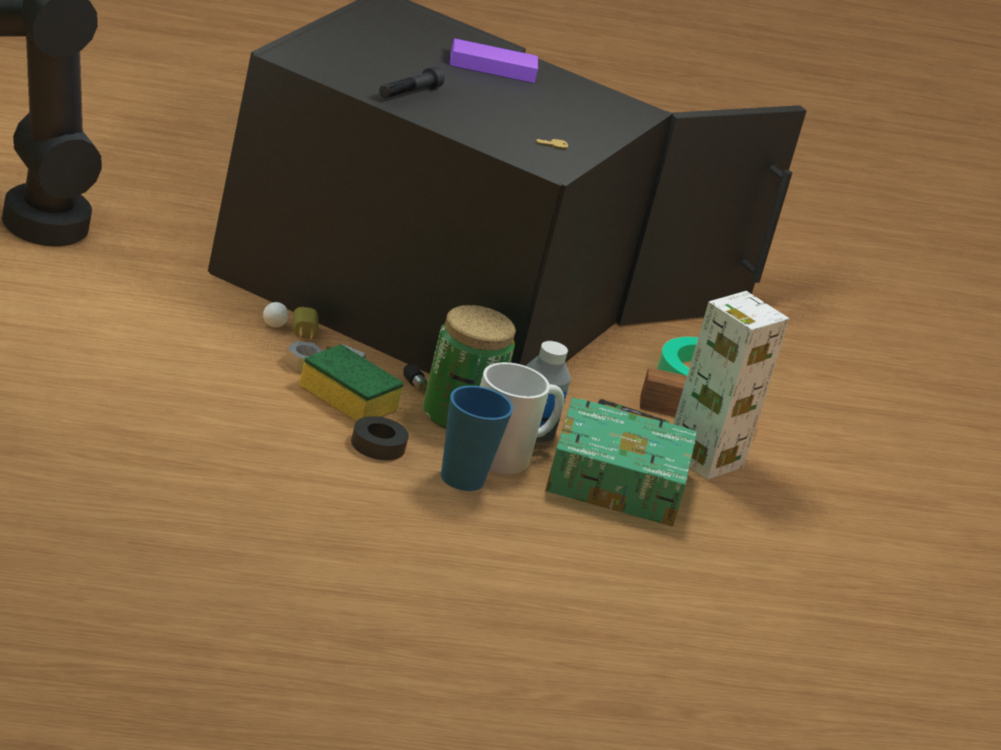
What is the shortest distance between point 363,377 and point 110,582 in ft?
1.633

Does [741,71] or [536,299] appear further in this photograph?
[741,71]

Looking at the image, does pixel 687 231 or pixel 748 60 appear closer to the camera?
pixel 687 231

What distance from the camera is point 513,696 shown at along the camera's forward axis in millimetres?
2924

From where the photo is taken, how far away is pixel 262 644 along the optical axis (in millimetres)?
2906

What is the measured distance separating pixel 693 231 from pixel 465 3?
0.959 meters

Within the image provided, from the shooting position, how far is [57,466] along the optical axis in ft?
10.180

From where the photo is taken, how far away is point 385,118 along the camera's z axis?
3359mm

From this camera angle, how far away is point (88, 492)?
307.3 cm

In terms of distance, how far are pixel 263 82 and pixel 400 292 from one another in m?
0.289

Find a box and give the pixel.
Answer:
(729, 380)

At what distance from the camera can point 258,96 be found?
342.7 centimetres

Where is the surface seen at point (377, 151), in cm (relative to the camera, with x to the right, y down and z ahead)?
(-14.0, -25.4, 337.9)

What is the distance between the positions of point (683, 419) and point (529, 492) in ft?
0.740

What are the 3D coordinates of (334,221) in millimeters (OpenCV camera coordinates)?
(-191, -178, 3439)

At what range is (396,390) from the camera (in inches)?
131.49

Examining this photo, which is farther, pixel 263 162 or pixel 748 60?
pixel 748 60

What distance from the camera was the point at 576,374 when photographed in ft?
11.588

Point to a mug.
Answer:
(524, 414)
